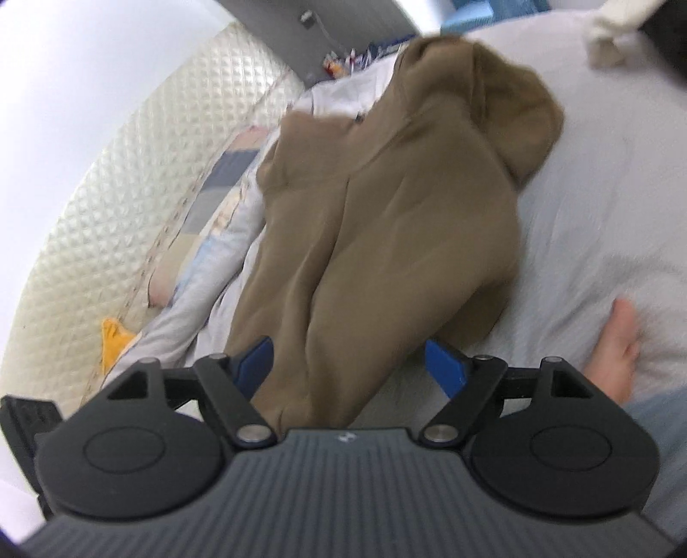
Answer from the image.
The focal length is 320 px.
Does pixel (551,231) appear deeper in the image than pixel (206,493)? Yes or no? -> yes
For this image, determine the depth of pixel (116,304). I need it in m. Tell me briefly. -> 0.809 m from the camera.
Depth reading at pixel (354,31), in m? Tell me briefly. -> I'd say 1.322 m.
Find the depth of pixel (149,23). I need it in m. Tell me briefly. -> Roughly 0.857 m.
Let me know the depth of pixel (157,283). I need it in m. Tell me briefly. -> I'd say 0.804 m.
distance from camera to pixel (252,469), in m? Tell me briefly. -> The depth is 0.047 m.
